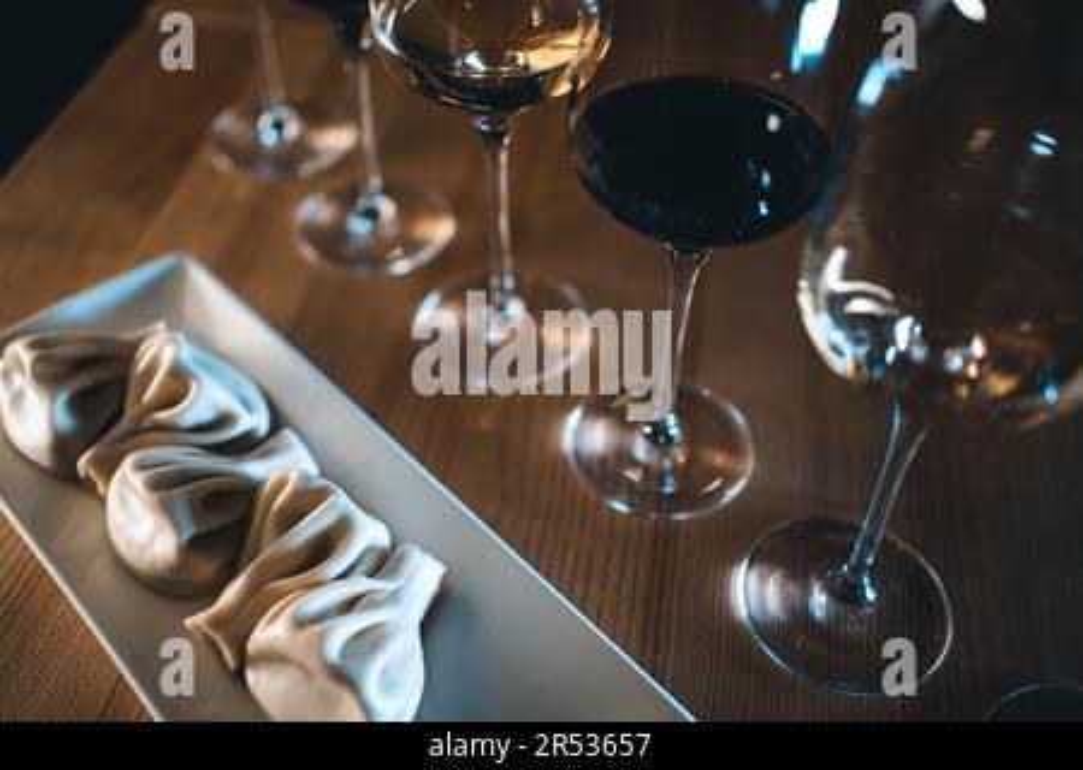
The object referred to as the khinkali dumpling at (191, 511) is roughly 0.070 m long.
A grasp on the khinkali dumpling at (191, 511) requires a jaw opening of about 0.049 m.
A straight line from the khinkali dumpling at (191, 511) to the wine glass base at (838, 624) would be 0.222 m long.
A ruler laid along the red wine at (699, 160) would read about 0.081 m.
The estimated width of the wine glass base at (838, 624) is 0.076 m.
